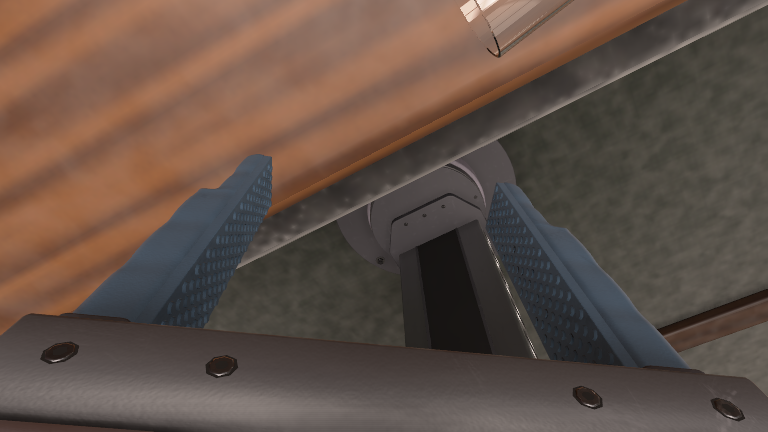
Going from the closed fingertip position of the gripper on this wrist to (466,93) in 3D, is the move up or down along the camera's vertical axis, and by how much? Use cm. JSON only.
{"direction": "up", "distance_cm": 7.7}

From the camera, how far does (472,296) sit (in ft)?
2.849

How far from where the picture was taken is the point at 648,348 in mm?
105

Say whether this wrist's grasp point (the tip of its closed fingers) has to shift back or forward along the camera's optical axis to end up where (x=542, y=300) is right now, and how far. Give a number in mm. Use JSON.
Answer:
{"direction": "back", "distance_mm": 66}

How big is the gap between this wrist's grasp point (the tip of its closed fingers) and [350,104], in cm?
13.7

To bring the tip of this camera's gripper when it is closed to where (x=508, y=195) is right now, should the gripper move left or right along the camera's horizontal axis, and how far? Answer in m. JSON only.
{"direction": "right", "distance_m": 0.053}

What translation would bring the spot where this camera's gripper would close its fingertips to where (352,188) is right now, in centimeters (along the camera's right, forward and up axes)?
(-3.0, 23.5, 1.7)

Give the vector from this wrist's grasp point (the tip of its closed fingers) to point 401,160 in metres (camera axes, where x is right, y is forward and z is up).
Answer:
(0.017, 0.222, 0.042)

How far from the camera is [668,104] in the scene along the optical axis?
1.112 m

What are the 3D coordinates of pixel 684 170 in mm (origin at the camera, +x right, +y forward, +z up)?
(796, 1196, 120)

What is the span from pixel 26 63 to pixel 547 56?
0.357 metres

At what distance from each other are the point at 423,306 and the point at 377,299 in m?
0.490

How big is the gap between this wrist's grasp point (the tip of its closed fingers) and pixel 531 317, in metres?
0.088

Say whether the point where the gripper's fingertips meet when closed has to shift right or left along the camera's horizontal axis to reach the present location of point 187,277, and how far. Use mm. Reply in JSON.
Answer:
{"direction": "left", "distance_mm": 48}

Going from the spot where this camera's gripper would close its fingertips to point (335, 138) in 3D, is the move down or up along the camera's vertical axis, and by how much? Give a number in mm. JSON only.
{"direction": "up", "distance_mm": 47}

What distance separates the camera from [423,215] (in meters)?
1.073

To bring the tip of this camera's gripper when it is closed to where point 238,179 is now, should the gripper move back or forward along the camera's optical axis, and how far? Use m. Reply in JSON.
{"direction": "back", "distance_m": 0.040}

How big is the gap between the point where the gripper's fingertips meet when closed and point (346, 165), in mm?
147

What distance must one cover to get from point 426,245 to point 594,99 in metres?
0.545

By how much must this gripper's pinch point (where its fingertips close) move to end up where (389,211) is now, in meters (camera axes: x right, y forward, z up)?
(0.014, 0.880, 0.000)
